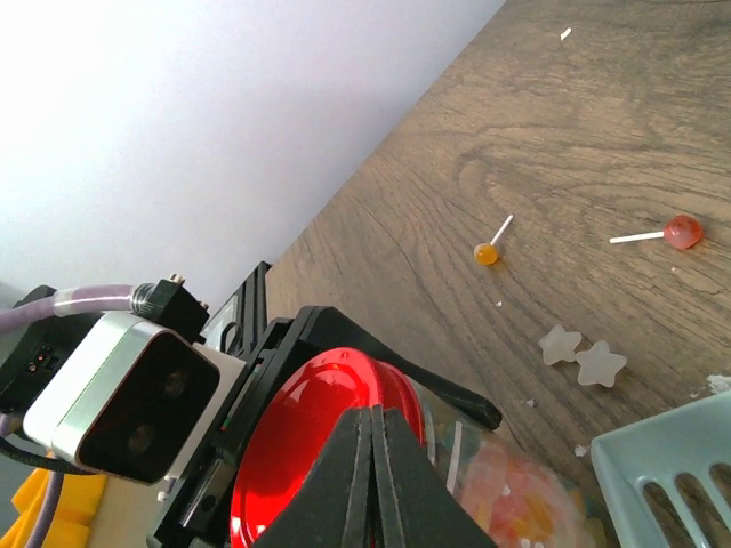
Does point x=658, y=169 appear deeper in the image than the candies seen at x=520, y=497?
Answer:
Yes
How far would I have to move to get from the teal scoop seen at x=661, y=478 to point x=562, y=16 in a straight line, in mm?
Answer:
418mm
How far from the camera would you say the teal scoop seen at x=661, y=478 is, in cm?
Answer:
14.8cm
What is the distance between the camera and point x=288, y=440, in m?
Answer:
0.134m
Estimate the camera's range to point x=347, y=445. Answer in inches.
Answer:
3.0in
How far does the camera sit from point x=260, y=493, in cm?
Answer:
12.8cm
